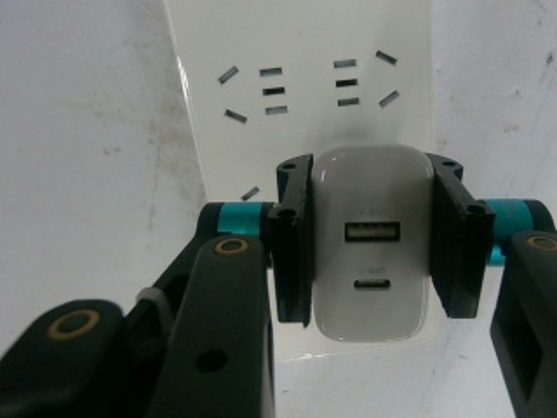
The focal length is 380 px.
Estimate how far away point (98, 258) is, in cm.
17.4
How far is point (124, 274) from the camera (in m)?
0.178
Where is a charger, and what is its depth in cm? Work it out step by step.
Location: (373, 178)
Endpoints: (315, 242), (429, 242)
Apparent span = 429 - 315 = 114 px
Actual span: about 2.7 cm
Depth = focal length * actual span / apparent span = 380 * 2.7 / 114 = 9.0 cm
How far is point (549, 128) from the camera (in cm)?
17.1
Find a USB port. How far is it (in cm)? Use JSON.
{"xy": [359, 230], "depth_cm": 8.9}
